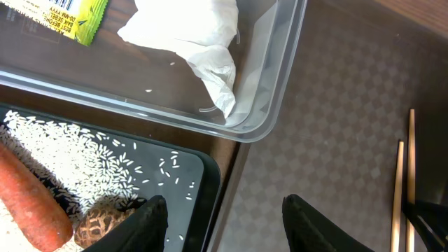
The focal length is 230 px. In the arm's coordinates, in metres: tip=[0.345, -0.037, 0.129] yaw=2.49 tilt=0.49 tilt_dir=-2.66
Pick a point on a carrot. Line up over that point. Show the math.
Carrot: pixel (40, 219)
Spot straight below the gripper: (194, 157)
Gap right in the image: about -0.123 m
Gap up in the image: about -0.042 m
Image right, in the arm's axes = (cos(yaw), sin(yaw)) = (cos(2.49), sin(2.49)) = (-0.795, 0.606)
Image up, in the arm's axes = (-sin(yaw), cos(yaw)) = (-0.606, -0.795)
Move = gap right * image right + gap up * image up = -0.123 * (-0.795, 0.606) + (-0.042) * (-0.606, -0.795) = (0.123, -0.041) m
Target = tip + move = (0.345, -0.037) + (0.123, -0.041) = (0.468, -0.078) m
Distance to move = sqrt(0.123^2 + (-0.041)^2) = 0.130 m
Lined up already (within 0.02 m)? 0.130 >= 0.02, so no
